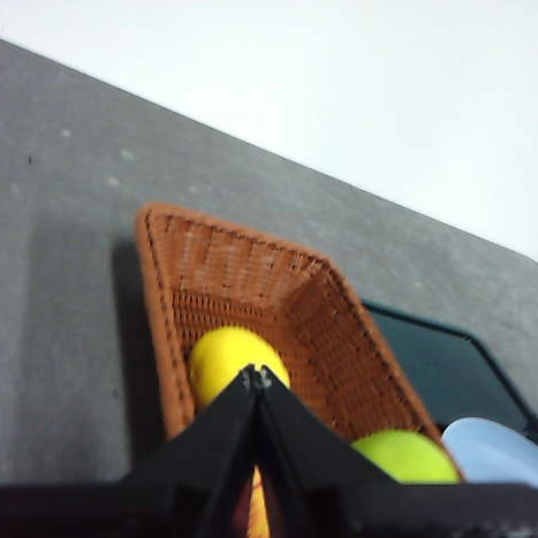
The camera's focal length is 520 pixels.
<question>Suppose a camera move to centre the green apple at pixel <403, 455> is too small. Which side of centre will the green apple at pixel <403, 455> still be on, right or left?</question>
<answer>right</answer>
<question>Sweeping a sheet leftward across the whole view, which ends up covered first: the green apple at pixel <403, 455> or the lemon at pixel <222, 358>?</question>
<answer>the green apple</answer>
